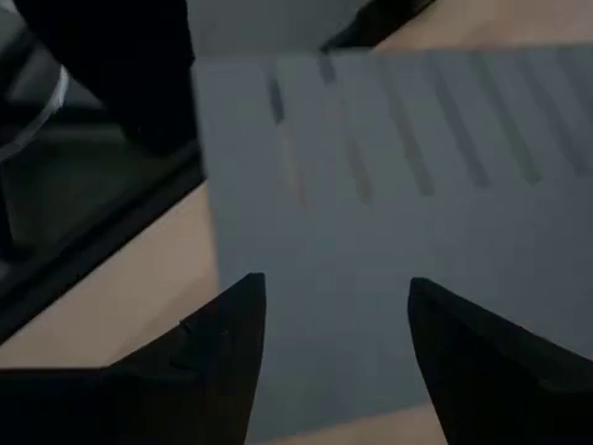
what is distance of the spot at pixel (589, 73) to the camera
Roughly 25.7 cm.
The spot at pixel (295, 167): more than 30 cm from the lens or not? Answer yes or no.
no
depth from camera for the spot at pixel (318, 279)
I'd estimate 17.2 cm.
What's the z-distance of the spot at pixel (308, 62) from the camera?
About 22.4 cm from the camera.
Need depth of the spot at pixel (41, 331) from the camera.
14.8 cm, roughly.
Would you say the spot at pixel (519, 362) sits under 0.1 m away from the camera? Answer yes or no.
yes
